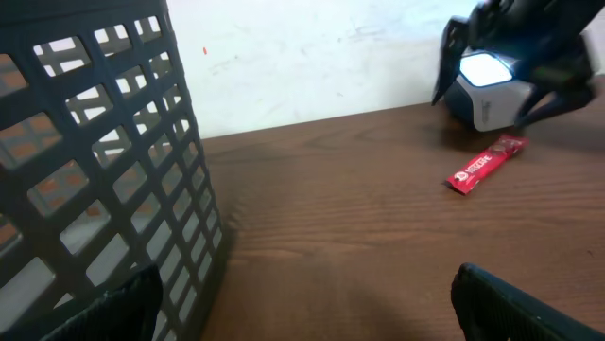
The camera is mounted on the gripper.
**Work out how far the sachet at (487, 163) is from the camera's viewpoint. Tell me briefly.**
Its depth is about 14.9 inches.

**Could you work out how far sideways the hand has to go to line up with the sachet at (487, 163)? Tell me briefly.**
Approximately 8.9 inches to the right.

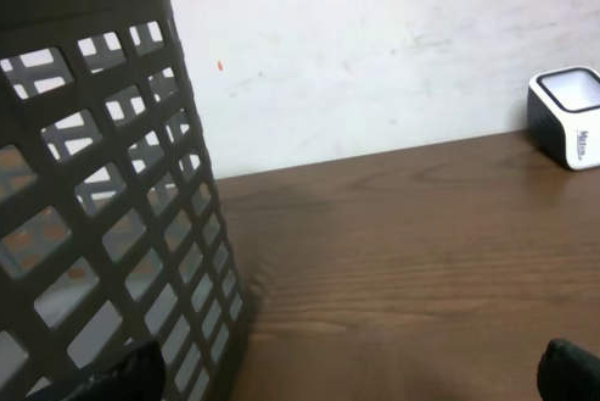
**Work out how far the scanner at (583, 118) is from the camera's viewpoint. Tell me briefly.**
Its depth is about 16.6 inches.

**Could you work out how far sideways the hand has to go to line up with the scanner at (583, 118)? Tell me briefly.**
Approximately 10.0 inches to the right.

